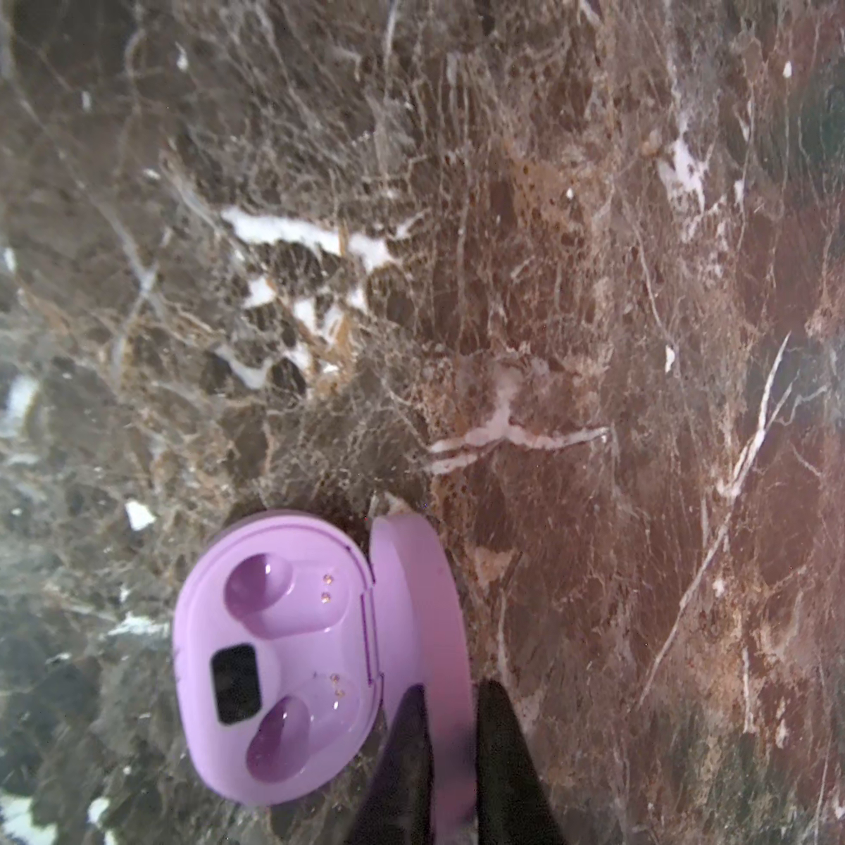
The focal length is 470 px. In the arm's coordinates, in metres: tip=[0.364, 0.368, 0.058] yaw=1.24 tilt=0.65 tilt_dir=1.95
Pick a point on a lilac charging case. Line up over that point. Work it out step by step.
Lilac charging case: at (308, 635)
Going straight down, the gripper lands at: (402, 663)
Gap right in the image ≈ -0.022 m
Gap up in the image ≈ 0.011 m
Image right, in the arm's axes = (cos(yaw), sin(yaw)) = (cos(1.24), sin(1.24)) = (0.325, 0.946)
Image up, in the arm's axes = (-sin(yaw), cos(yaw)) = (-0.946, 0.325)
Move = gap right · image right + gap up · image up = -0.022 · (0.325, 0.946) + 0.011 · (-0.946, 0.325) = (-0.018, -0.017) m
New position = tip + move = (0.364, 0.368) + (-0.018, -0.017) = (0.346, 0.351) m
Distance to move = √((-0.018)² + (-0.017)²) = 0.025 m
Already lined up (within 0.02 m)? 0.025 ≥ 0.02, so no
